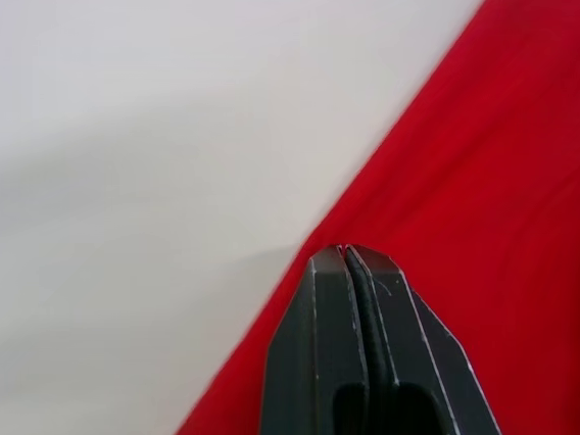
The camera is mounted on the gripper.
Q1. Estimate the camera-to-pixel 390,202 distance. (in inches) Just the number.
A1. 4.2

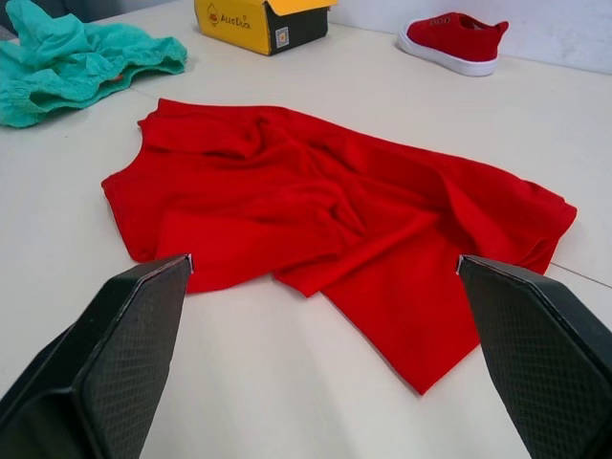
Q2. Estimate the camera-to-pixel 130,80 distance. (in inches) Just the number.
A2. 20.1

